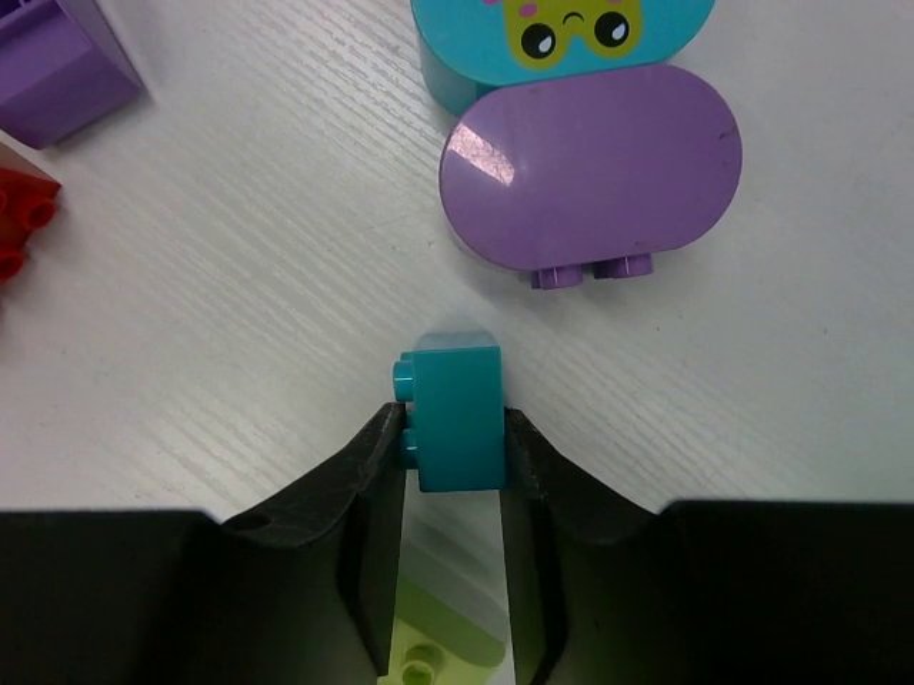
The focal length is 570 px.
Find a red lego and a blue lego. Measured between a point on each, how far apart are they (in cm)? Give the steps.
Red lego: pixel (30, 191), depth ≈ 13.7 cm
Blue lego: pixel (449, 378), depth ≈ 12.8 cm
Gap in the image plane ≈ 11.2 cm
Depth gap = 13.7 − 12.8 = 0.9 cm
Distance = √(gap in the image plane² + depth gap²) = √(11.2² + 0.9²) = 11.2 cm
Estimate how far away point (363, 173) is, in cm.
14.6
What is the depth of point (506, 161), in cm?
11.5
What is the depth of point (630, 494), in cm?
15.4
